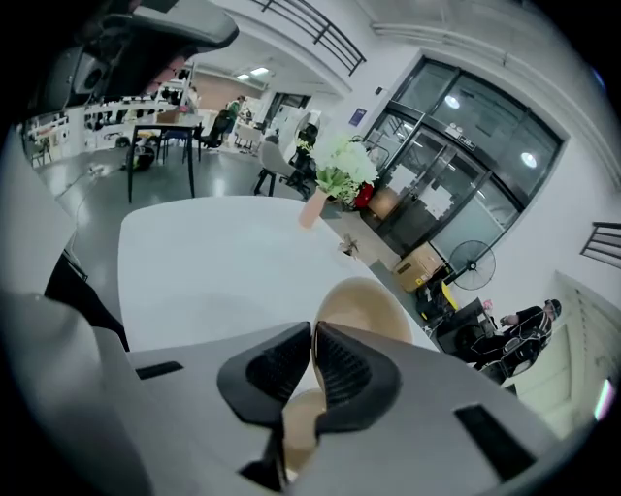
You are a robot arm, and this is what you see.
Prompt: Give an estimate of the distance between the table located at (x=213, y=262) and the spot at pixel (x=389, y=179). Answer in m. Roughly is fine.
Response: 3.7

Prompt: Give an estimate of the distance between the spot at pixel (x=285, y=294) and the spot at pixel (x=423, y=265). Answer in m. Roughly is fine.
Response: 2.6

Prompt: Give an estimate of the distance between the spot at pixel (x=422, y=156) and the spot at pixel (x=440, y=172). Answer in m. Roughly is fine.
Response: 0.5

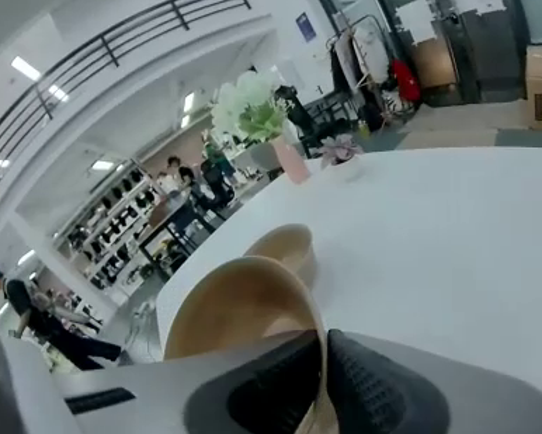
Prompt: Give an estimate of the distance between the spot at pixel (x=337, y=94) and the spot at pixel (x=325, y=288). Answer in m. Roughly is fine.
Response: 4.0

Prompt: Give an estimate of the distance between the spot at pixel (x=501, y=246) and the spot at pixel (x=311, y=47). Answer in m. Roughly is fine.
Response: 4.5

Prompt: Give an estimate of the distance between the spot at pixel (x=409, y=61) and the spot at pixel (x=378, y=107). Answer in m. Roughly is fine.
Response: 0.9

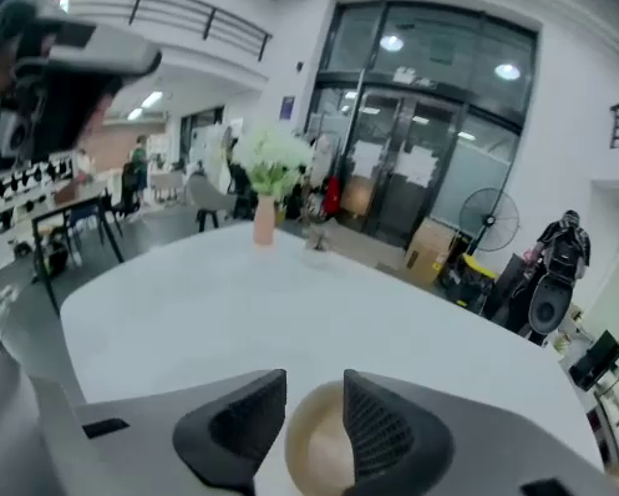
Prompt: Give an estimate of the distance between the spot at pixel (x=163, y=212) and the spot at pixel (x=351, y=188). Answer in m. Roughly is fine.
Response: 3.7

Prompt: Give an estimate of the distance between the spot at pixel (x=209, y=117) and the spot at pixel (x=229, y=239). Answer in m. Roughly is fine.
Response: 6.7

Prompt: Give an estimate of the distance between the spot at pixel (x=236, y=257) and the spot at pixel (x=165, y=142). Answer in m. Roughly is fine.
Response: 8.1

